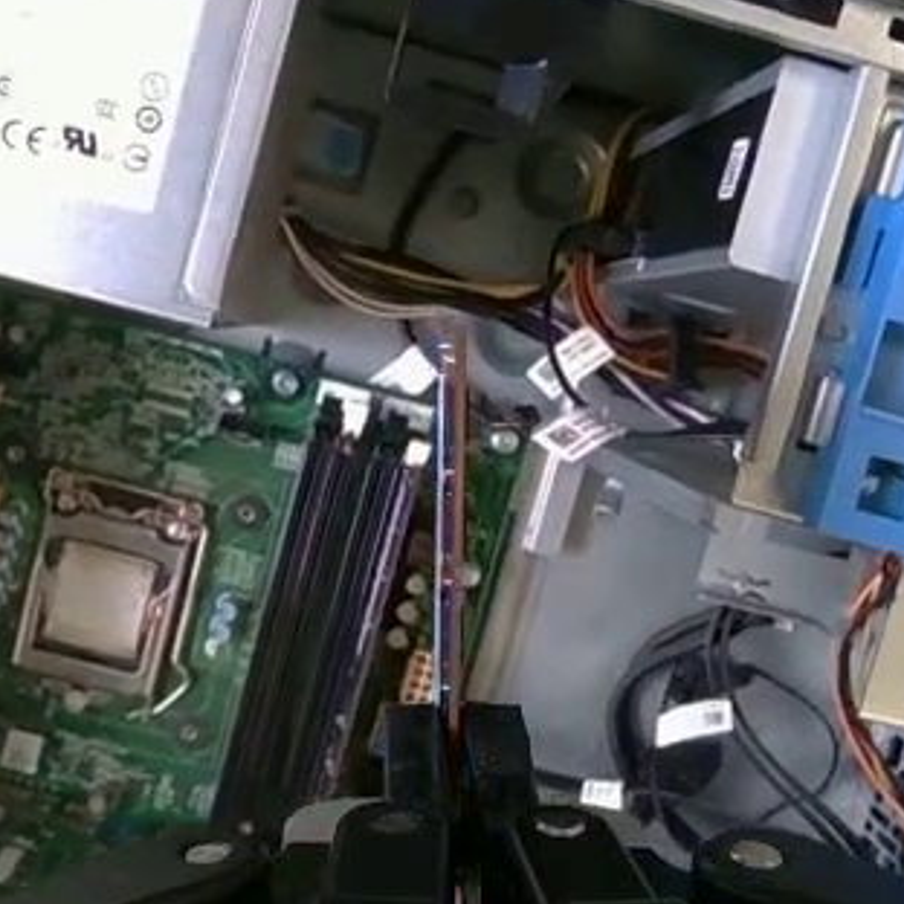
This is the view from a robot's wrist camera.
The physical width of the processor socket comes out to 0.05 m.
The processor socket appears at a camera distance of 0.36 m.
